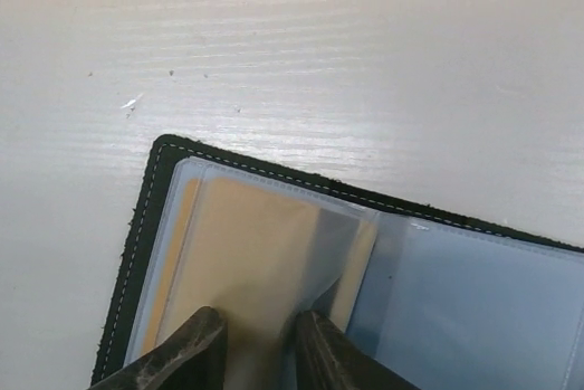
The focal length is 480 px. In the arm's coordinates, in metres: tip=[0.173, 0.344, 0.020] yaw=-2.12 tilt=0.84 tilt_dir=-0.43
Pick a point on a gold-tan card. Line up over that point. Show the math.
Gold-tan card: at (256, 244)
Going straight down, the gripper lands at: (262, 321)
Error right in the picture ≈ -0.002 m
Error up in the picture ≈ 0.024 m
Picture right, in the arm's axes = (cos(yaw), sin(yaw)) = (cos(-2.12), sin(-2.12)) = (-0.522, -0.853)
Picture up, in the arm's axes = (-sin(yaw), cos(yaw)) = (0.853, -0.522)
Move = error right · picture right + error up · picture up = -0.002 · (-0.522, -0.853) + 0.024 · (0.853, -0.522) = (0.022, -0.011) m
New position = tip + move = (0.173, 0.344) + (0.022, -0.011) = (0.195, 0.333) m
Distance to move = √(0.022² + (-0.011)²) = 0.025 m
Already lined up (within 0.02 m)? 0.025 ≥ 0.02, so no
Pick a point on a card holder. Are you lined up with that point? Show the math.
Card holder: at (491, 311)
Going straight down, the gripper lands at: (262, 321)
Error right in the picture ≈ 0.071 m
Error up in the picture ≈ 0.004 m
Picture right, in the arm's axes = (cos(yaw), sin(yaw)) = (cos(-2.12), sin(-2.12)) = (-0.522, -0.853)
Picture up, in the arm's axes = (-sin(yaw), cos(yaw)) = (0.853, -0.522)
Move = error right · picture right + error up · picture up = 0.071 · (-0.522, -0.853) + 0.004 · (0.853, -0.522) = (-0.034, -0.063) m
New position = tip + move = (0.173, 0.344) + (-0.034, -0.063) = (0.139, 0.281) m
Distance to move = √((-0.034)² + (-0.063)²) = 0.072 m
Lined up (within 0.02 m)? 0.072 ≥ 0.02, so no
